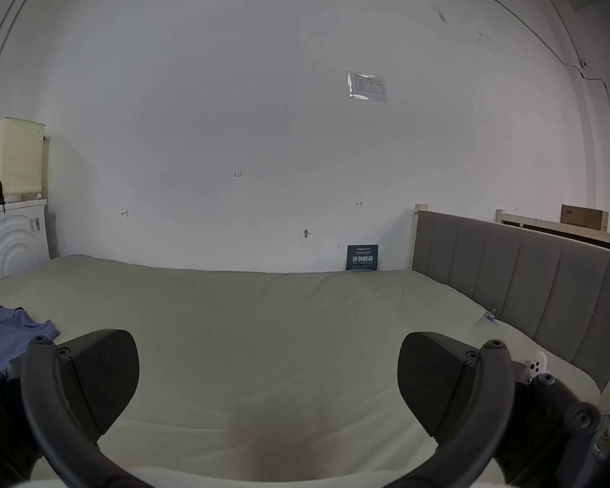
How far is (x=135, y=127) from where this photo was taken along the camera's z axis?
34.14 inches

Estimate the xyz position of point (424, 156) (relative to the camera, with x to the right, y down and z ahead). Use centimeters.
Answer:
(68.8, -46.9, 115.8)

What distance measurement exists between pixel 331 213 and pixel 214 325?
29.95 inches

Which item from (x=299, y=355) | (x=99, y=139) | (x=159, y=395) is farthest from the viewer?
(x=99, y=139)

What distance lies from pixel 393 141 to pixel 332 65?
1.699 ft

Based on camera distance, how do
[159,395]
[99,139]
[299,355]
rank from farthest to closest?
[99,139] → [299,355] → [159,395]

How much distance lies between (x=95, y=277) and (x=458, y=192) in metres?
1.990

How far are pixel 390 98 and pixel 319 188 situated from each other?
2.151ft

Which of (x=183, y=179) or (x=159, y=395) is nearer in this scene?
(x=159, y=395)

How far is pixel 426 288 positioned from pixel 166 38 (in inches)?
69.82

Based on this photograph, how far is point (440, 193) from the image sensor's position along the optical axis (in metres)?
1.223

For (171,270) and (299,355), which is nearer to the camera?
(299,355)

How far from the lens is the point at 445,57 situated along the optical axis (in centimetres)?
104.0

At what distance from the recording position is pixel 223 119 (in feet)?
3.115

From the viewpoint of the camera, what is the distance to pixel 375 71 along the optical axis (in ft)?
3.311

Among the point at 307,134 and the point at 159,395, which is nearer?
the point at 159,395

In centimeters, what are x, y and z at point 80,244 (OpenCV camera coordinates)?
(-130.5, 4.5, 93.9)

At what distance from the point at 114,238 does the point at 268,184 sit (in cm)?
89.6

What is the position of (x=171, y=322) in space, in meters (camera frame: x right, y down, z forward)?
(-0.373, 0.237, 0.575)

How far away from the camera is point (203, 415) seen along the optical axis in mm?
314

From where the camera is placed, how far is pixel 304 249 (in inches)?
45.51

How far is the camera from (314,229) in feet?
3.750

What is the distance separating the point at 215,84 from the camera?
896mm
